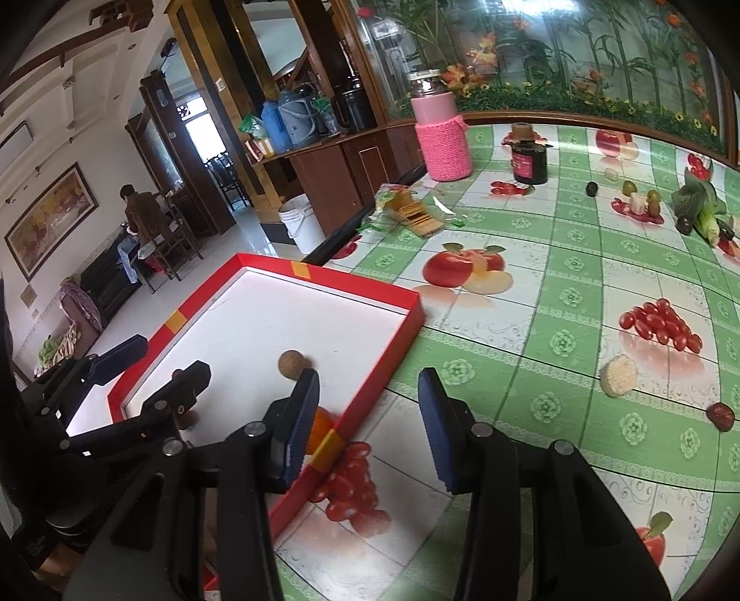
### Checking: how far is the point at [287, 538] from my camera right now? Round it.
0.13 m

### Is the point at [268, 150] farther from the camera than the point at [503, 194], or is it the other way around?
the point at [268, 150]

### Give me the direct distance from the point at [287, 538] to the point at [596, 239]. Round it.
0.38 m

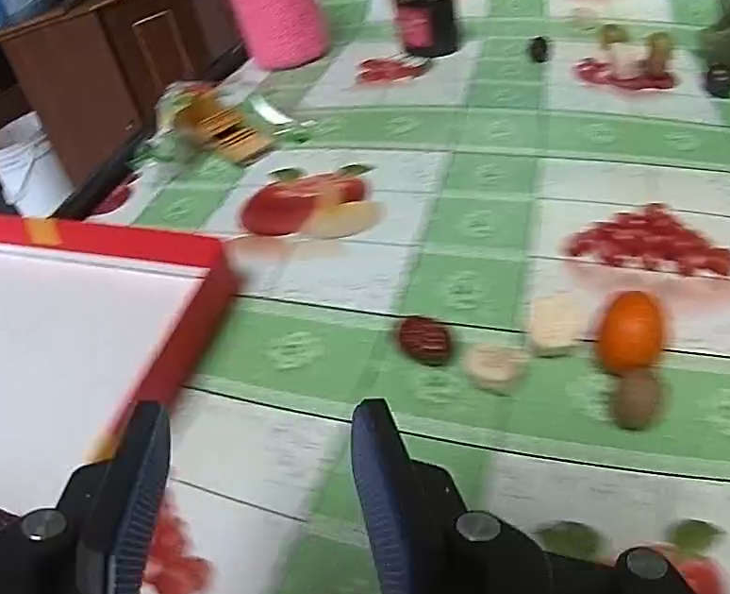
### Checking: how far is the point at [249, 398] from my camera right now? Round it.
0.24 m

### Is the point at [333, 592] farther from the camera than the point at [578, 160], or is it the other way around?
the point at [578, 160]

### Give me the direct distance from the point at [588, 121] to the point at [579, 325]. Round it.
0.20 m

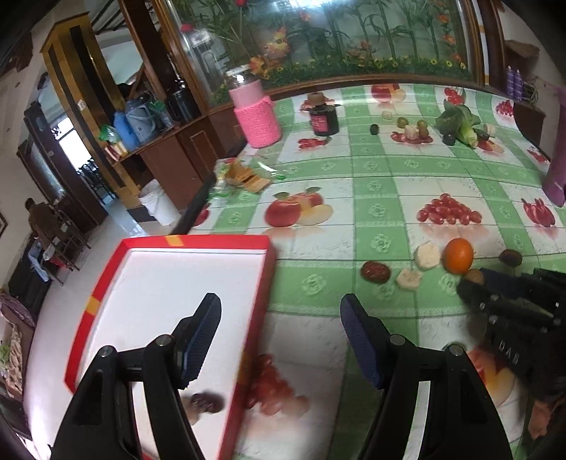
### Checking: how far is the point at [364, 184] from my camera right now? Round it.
0.27 m

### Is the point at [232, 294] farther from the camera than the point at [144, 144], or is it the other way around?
the point at [144, 144]

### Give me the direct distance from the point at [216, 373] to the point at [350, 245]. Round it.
0.18 m

